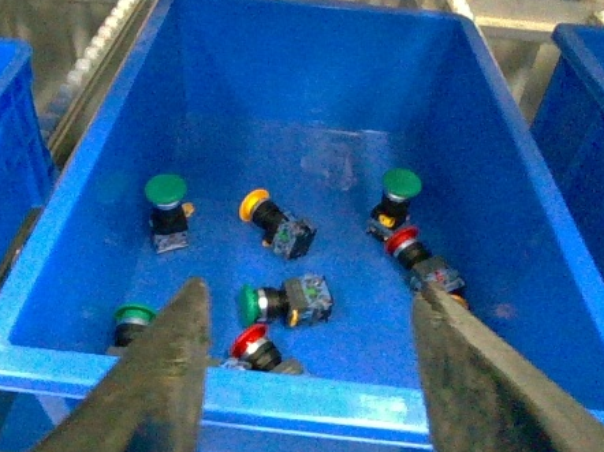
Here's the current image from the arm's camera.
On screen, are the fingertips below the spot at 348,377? no
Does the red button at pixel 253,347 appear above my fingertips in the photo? no
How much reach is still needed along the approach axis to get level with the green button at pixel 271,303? approx. 272mm
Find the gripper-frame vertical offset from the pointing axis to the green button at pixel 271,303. down 257mm
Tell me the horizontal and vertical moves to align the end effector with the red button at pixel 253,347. left 11mm, down 259mm
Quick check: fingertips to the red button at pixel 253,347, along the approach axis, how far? approx. 226mm
